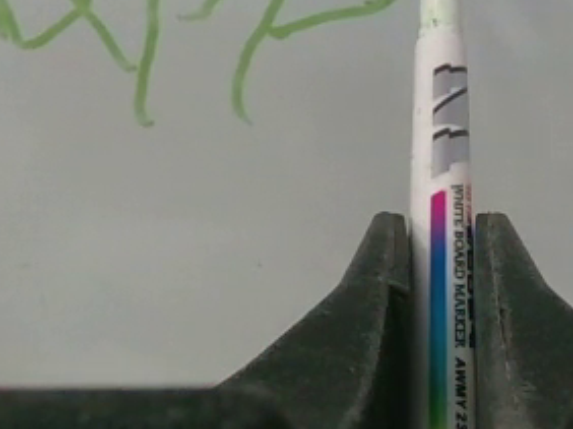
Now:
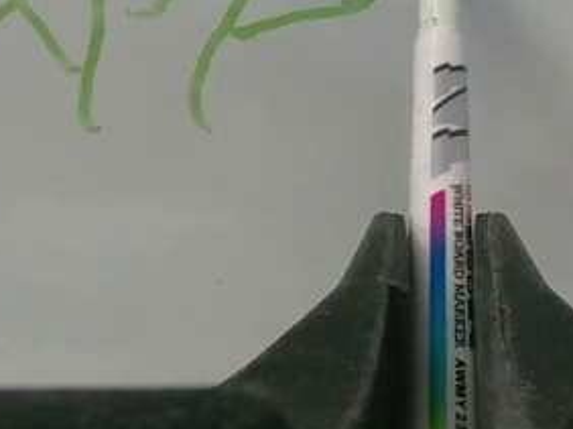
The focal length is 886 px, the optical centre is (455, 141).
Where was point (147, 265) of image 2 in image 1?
[196, 251]
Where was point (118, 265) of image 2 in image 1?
[170, 252]
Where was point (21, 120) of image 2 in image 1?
[85, 117]
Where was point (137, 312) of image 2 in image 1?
[187, 297]
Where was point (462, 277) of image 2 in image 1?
on the gripper
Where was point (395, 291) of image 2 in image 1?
on the gripper
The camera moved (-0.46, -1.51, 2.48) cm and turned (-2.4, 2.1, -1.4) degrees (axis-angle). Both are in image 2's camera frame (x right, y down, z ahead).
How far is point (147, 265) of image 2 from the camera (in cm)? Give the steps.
In image 1: (196, 251)
Lens distortion: small
Without the rotation = (196, 251) rotated by (2.4, -2.1, 1.4) degrees = (159, 208)
Parallax in y = 208 - 265 = -57 px
Pixels from centre = 208 - 141 = 67 px
Depth = (focal length · move down - pixels from centre · move ahead) / parallax = (886 · (-1.51) - 67 · 2.48) / (-57) = (-1337.86 - 166.16) / (-57) = -1504.02 / (-57) = 26.4 cm
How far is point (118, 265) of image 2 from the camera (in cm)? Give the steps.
In image 1: (170, 252)
Lens distortion: small
Without the rotation = (170, 252) rotated by (2.4, -2.1, 1.4) degrees = (133, 208)
Parallax in y = 208 - 265 = -57 px
Pixels from centre = 208 - 141 = 67 px
Depth = (focal length · move down - pixels from centre · move ahead) / parallax = (886 · (-1.51) - 67 · 2.48) / (-57) = (-1337.86 - 166.16) / (-57) = -1504.02 / (-57) = 26.4 cm
